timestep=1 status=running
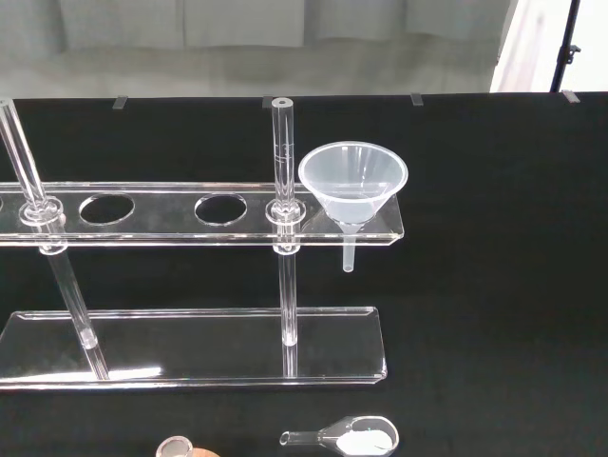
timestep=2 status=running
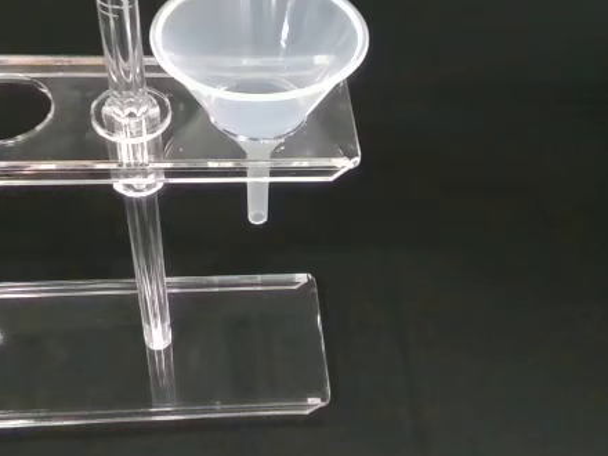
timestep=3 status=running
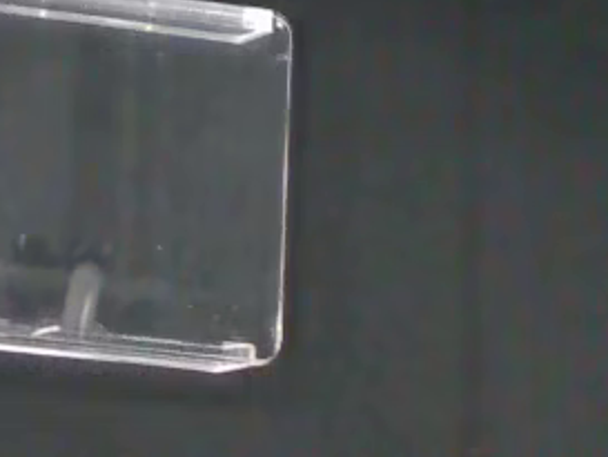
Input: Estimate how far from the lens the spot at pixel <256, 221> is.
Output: 0.333 m.
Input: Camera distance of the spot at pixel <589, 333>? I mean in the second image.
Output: 0.535 m.
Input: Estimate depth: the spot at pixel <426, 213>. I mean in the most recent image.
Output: 0.345 m.
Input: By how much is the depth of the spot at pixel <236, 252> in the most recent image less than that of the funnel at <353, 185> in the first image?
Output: 0.187 m.
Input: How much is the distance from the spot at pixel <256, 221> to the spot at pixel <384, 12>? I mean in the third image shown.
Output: 0.072 m.
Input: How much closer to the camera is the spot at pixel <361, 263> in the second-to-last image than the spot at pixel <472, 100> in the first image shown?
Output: 0.488 m.
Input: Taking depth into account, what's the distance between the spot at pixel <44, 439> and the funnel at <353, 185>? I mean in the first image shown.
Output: 0.366 m.
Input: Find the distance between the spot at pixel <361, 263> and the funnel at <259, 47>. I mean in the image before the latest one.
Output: 0.216 m.
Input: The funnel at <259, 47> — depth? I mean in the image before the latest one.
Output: 0.381 m.
